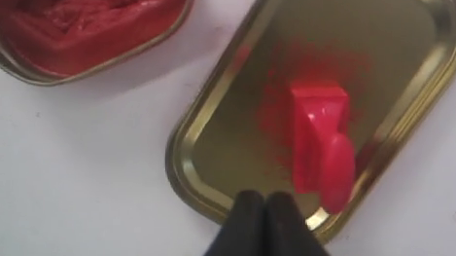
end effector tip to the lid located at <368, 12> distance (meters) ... 0.12
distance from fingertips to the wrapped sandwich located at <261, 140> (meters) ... No wrapped sandwich in view.
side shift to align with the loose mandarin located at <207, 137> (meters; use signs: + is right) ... Not in frame.
